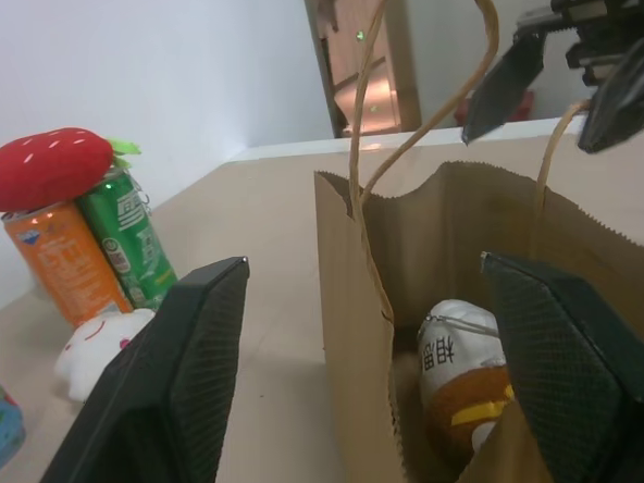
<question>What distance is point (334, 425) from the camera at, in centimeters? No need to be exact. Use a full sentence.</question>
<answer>From where the picture was taken, point (334, 425) is about 27 cm away.</answer>
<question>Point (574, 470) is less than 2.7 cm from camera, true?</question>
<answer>No.</answer>
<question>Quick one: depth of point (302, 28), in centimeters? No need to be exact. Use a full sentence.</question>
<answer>Point (302, 28) has a depth from the camera of 112 cm.</answer>
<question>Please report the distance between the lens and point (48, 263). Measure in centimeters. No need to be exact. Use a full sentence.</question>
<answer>Point (48, 263) is at a depth of 38 cm.</answer>
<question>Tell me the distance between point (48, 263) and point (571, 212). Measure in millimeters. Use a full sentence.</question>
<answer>Measured point to point, point (48, 263) and point (571, 212) are 401 mm apart.</answer>
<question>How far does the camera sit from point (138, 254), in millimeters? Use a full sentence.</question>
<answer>From the viewpoint of this photo, point (138, 254) is 428 mm away.</answer>
